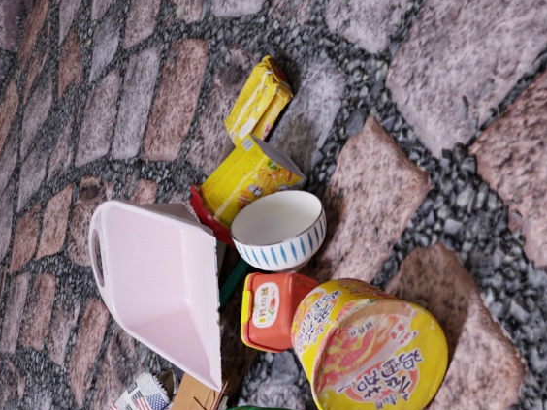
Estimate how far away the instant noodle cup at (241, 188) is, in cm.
116.7
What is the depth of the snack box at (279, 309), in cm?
106.4
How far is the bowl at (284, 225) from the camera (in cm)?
108.5
